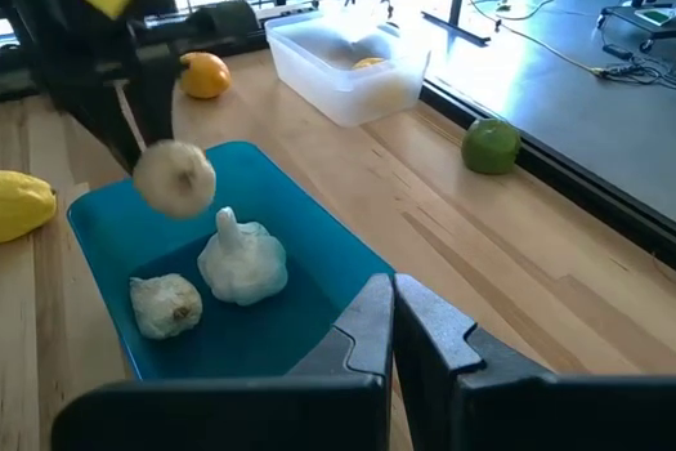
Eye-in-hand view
Question: If the hand sits mid-frame, which side of it, left or right, has more room to spare because of the whitish garlic bulb at pixel <174, 174>?
[A] left
[B] right
Answer: [B] right

Question: If motion from the whitish garlic bulb at pixel <174, 174>'s position to the green fruit at pixel <492, 143>'s position continued one more equal step, would it end up to the left or right of the green fruit at pixel <492, 143>?
[A] right
[B] left
Answer: [A] right

Question: Turning the photo upside down by flipping it top to bottom, on which side would the green fruit at pixel <492, 143> appear, right or left?
[A] left
[B] right
Answer: [B] right

